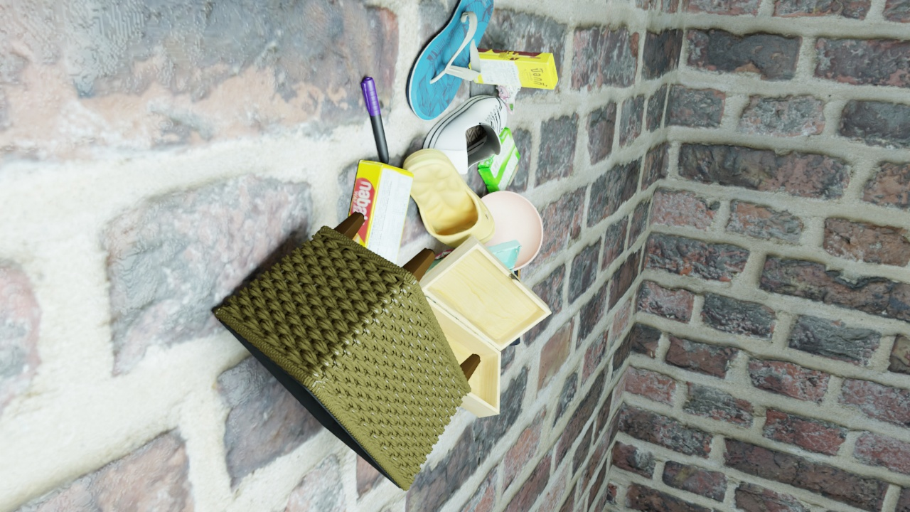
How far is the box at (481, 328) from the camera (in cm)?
111.2
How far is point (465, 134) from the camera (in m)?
1.067
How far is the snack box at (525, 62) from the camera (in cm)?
110.3
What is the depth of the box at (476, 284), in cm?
115.1
